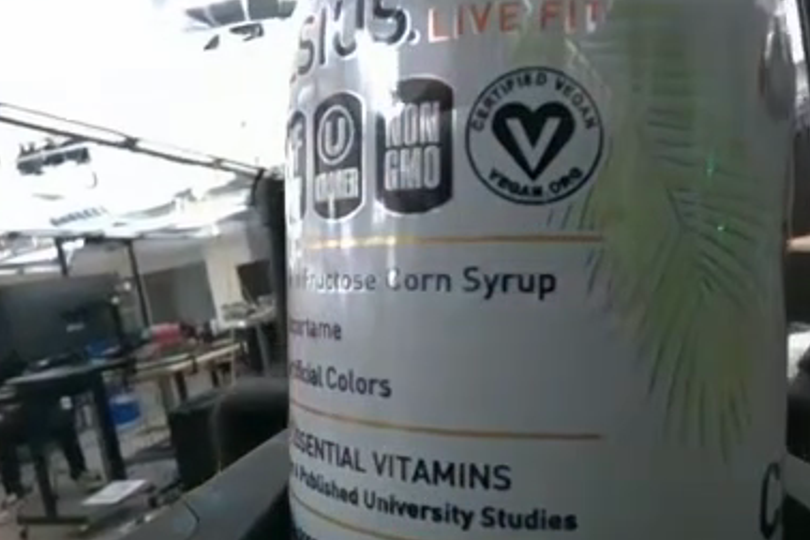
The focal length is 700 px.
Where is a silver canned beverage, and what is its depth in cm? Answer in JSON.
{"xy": [530, 318], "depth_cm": 6.2}
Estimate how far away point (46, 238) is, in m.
4.96
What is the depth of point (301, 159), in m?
0.07
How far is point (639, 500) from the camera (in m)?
0.06
